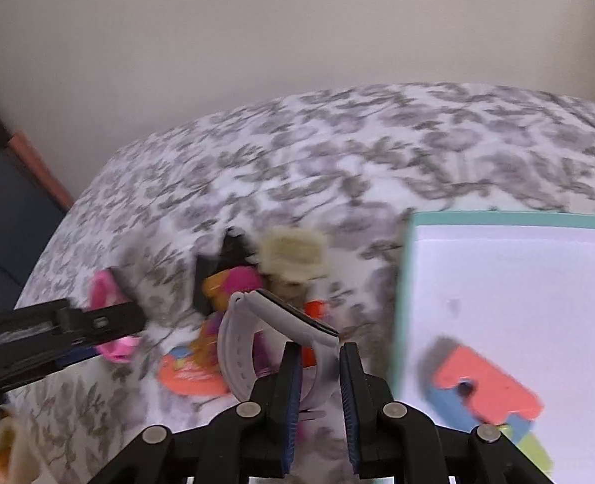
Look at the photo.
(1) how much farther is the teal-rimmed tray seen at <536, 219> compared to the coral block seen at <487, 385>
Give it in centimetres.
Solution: Looks like 5 centimeters.
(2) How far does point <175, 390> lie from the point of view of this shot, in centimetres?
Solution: Estimated at 21 centimeters.
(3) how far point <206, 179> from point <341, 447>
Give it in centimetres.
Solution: Somewhere around 38 centimeters.
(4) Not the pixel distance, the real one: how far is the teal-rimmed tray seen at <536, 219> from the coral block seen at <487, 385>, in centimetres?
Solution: approx 13 centimeters
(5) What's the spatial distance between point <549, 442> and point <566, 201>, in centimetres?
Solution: Approximately 21 centimeters.
